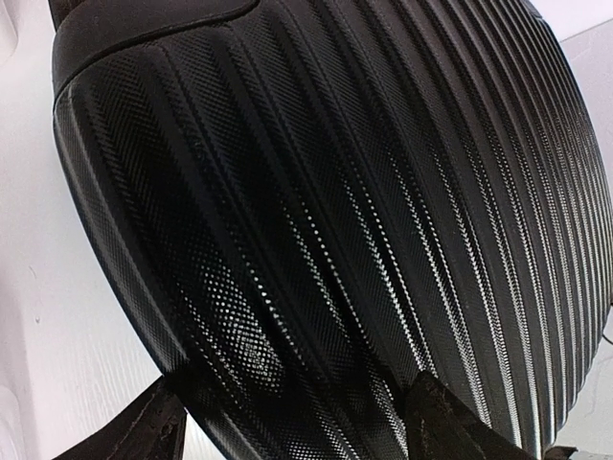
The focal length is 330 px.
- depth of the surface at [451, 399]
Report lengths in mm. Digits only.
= 73
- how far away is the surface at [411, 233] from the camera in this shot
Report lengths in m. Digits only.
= 0.104
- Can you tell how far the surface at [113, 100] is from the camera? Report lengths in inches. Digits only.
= 2.8
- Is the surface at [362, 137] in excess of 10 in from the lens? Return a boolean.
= false
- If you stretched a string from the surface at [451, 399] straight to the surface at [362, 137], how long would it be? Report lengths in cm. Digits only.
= 8.3
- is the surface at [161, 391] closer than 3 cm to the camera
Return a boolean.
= false
